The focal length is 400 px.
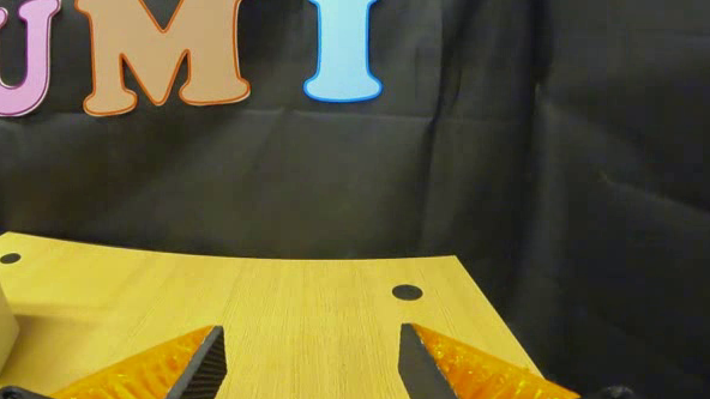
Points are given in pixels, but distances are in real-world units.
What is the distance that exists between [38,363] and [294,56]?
0.746m

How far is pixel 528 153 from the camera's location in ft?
2.854

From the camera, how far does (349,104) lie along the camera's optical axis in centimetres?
77.0

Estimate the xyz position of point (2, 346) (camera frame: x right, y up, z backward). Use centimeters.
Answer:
(-46.6, -23.8, -33.3)

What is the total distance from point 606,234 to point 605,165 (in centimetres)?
15.6

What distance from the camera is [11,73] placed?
0.608 metres

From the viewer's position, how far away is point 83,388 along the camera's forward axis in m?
0.084

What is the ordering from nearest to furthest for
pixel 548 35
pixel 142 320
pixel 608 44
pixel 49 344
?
1. pixel 49 344
2. pixel 142 320
3. pixel 608 44
4. pixel 548 35

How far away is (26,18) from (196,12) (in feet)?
1.410

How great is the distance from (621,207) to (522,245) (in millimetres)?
308

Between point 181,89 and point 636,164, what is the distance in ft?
2.991

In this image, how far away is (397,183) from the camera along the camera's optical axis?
839 millimetres

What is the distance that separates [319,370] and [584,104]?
75.0cm

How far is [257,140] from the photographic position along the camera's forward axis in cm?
76.7

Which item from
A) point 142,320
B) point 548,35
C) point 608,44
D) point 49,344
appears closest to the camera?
point 49,344

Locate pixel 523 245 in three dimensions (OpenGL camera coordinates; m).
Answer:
(0.424, -0.127, -0.920)

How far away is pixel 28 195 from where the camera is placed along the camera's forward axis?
0.715 metres

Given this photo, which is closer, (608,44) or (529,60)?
(608,44)

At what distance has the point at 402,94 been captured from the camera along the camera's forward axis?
30.62 inches

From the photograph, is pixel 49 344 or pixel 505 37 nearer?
pixel 49 344

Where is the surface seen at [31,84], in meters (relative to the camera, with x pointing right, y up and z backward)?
(-0.719, 0.298, -0.633)

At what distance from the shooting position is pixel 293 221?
2.732 feet
